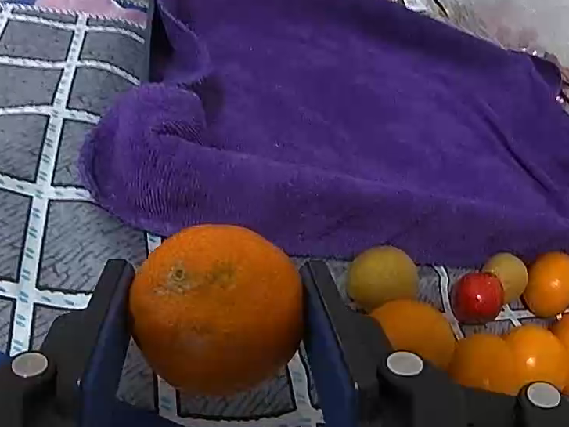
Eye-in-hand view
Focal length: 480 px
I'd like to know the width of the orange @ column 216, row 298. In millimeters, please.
37 mm
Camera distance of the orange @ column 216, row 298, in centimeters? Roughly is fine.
10 cm
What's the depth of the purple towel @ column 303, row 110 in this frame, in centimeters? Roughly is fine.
25 cm
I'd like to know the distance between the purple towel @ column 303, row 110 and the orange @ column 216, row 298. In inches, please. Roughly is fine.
7 in
